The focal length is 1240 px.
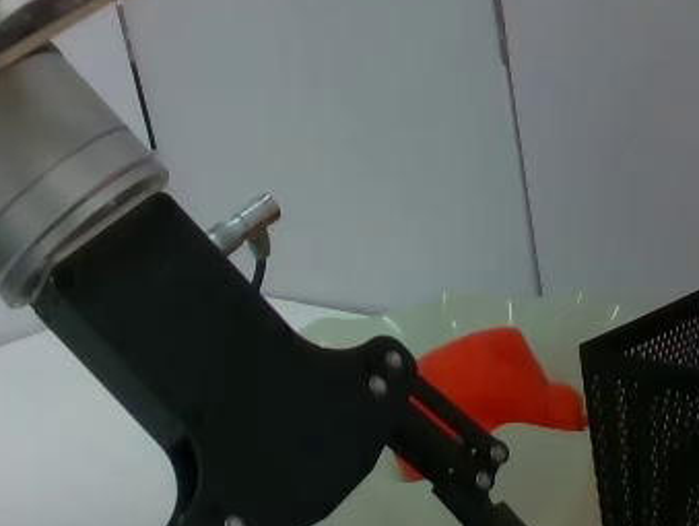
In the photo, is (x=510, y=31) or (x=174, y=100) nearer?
(x=510, y=31)

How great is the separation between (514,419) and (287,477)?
25.1cm

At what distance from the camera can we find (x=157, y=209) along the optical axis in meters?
0.310

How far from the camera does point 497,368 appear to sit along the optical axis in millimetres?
547

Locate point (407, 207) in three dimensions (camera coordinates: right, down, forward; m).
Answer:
(0.037, -0.035, 0.790)

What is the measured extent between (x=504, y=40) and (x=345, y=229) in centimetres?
21.0

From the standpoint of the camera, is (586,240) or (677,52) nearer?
(677,52)

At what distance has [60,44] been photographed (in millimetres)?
965

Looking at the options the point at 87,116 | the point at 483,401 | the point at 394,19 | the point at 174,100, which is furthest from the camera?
the point at 174,100

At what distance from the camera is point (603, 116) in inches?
25.43

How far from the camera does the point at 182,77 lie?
3.117 feet

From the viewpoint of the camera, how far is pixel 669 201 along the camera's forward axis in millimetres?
627

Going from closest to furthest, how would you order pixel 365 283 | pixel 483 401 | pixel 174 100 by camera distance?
1. pixel 483 401
2. pixel 365 283
3. pixel 174 100

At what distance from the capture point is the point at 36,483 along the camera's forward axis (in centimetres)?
66.3

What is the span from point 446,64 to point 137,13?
1.103 feet

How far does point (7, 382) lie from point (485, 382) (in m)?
0.426

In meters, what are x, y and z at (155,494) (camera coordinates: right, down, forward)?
(-0.096, 0.115, 0.619)

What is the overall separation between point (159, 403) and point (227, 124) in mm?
636

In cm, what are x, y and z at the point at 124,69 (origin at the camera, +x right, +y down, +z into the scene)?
(-17.4, -15.0, 99.5)

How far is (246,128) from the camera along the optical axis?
2.971 ft

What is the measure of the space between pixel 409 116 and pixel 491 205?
80mm

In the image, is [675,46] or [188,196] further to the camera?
[188,196]

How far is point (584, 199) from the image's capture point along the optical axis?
67.1 centimetres
